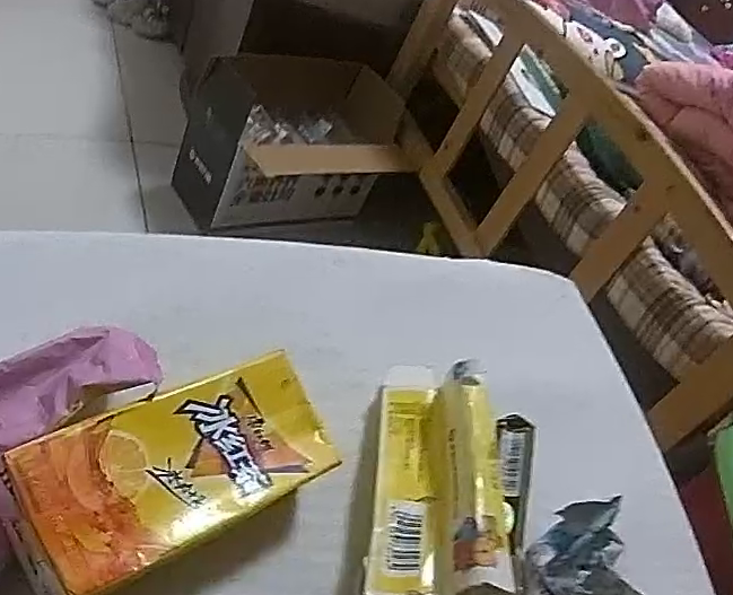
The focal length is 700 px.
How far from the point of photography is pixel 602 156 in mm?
864

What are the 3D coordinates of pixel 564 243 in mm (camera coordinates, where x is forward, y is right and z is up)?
(832, 244, 74)

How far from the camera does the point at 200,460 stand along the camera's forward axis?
0.809ft

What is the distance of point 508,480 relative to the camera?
305 millimetres

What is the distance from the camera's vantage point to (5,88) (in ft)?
3.89

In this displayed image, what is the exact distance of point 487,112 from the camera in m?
0.98

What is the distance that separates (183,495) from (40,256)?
0.563ft

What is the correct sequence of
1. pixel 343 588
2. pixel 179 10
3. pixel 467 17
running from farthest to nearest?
1. pixel 179 10
2. pixel 467 17
3. pixel 343 588

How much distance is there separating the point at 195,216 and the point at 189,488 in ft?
2.96

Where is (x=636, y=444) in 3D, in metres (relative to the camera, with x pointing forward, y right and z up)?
(0.450, 0.191, -0.088)

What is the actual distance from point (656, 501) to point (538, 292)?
0.17 metres

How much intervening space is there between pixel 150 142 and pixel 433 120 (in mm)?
501

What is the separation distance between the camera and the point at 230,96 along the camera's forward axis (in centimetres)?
96.9

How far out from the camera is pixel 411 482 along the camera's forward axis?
30.5 cm

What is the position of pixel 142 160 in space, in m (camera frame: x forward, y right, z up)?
(1.166, -0.376, 0.250)

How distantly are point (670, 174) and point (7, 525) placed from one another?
0.70m

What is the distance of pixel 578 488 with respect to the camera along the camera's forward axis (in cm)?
39.5

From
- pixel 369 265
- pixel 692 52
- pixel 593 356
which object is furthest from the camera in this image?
pixel 692 52

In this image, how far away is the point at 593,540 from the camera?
31.3 cm

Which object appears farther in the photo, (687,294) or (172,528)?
(687,294)

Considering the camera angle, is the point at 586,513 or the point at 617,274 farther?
the point at 617,274

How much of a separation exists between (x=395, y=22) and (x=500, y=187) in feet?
1.27

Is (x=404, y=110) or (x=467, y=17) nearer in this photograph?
(x=467, y=17)
